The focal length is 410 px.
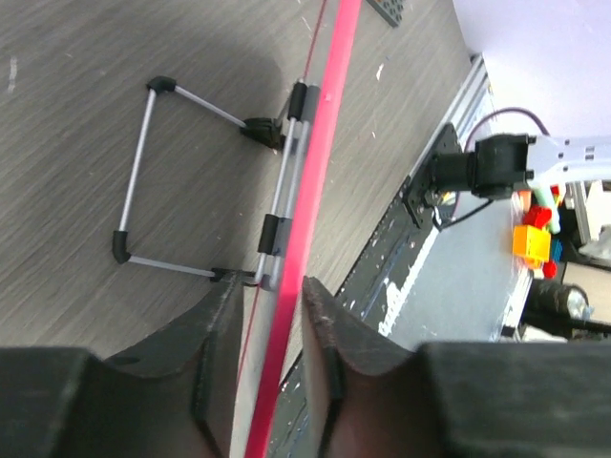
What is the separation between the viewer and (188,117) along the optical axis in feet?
1.177

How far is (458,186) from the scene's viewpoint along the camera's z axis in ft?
2.120

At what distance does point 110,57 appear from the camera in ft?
1.009

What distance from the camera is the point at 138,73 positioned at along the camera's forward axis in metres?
0.325

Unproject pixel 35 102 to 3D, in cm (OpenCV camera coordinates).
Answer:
(-18.7, -8.8, 27.1)

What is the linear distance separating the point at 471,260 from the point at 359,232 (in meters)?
0.362

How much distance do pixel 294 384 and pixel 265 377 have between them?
14.53 inches

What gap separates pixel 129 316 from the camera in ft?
1.064

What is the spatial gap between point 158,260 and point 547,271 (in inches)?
39.80

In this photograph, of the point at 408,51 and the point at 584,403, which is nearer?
the point at 584,403

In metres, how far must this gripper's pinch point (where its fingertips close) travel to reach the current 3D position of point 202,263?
0.240

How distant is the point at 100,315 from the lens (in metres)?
0.307

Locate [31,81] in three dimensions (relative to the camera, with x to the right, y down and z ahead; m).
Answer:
(-0.189, -0.101, 0.269)

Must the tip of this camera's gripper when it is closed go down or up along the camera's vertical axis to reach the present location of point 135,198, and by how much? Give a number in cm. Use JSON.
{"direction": "up", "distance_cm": 4.3}

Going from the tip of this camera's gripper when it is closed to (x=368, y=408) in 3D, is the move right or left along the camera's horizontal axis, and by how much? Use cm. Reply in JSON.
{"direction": "right", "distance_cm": 2.1}

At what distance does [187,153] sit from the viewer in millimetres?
360

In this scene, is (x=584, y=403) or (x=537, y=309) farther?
(x=537, y=309)

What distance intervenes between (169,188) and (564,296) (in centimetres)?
338.8

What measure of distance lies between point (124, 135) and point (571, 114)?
0.849 m

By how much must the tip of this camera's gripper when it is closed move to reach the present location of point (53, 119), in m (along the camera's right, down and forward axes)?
(-0.166, -0.097, 0.131)

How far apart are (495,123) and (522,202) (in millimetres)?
230

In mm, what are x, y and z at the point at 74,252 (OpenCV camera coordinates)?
(-171, 17, 292)

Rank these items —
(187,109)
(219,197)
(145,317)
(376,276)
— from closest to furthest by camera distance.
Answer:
(145,317), (187,109), (219,197), (376,276)

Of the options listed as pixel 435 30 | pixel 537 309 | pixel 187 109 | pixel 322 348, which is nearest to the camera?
pixel 322 348

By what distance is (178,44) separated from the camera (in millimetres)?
350

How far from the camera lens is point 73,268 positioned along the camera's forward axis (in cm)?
29.2

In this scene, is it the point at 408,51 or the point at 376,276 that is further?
the point at 408,51
